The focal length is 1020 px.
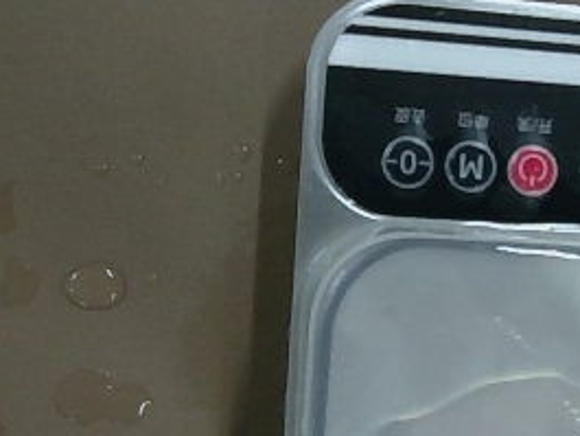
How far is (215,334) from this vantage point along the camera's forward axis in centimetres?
24.7

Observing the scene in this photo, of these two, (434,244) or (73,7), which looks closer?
(434,244)

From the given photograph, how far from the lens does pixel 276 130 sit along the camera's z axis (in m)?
0.246

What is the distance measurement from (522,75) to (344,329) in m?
0.071

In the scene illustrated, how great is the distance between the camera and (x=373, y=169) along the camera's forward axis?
0.739ft

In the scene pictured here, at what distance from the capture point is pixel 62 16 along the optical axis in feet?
0.797

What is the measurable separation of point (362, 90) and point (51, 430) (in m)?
0.106

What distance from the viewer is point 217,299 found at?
247 millimetres

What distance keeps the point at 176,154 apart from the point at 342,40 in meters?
0.050

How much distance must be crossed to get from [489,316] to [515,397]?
0.060ft

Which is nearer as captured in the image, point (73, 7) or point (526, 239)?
point (526, 239)

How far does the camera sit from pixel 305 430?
0.213 meters

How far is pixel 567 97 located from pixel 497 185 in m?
0.026

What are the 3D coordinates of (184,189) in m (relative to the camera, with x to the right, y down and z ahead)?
(-0.024, -0.007, 0.245)

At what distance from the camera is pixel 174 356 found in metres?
0.247

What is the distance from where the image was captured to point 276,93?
0.804ft

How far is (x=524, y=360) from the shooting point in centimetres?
21.3

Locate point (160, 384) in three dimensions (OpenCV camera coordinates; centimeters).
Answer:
(-3.0, 3.9, 24.7)

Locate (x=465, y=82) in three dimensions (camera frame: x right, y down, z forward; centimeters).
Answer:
(3.9, -3.1, 22.6)

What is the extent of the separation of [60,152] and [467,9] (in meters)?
0.099

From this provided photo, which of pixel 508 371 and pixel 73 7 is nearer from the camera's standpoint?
pixel 508 371
